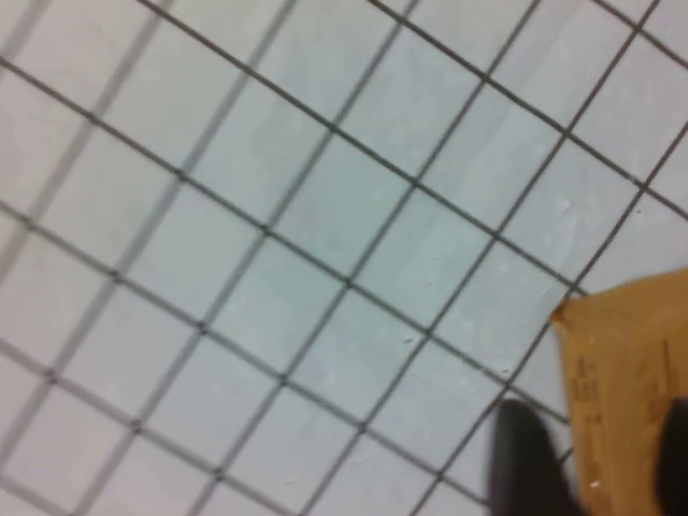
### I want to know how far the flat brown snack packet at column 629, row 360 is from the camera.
Around 25.5 centimeters

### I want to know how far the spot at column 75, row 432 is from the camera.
Around 26.5 centimeters

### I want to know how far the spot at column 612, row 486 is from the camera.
Around 26.4 centimeters

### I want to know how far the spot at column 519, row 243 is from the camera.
Around 26.3 centimeters

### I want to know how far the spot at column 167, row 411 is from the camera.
Around 25.9 centimeters

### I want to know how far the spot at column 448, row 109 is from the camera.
Around 24.7 centimeters

